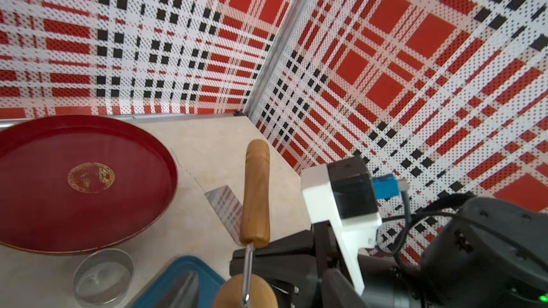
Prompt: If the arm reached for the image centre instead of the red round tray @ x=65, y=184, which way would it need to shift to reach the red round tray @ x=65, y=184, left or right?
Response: Left

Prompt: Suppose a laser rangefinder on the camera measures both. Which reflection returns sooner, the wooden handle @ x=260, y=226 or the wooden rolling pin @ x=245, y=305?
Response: The wooden rolling pin

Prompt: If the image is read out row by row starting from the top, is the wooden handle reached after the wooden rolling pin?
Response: No

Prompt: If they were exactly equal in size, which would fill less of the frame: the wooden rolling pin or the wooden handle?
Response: The wooden handle

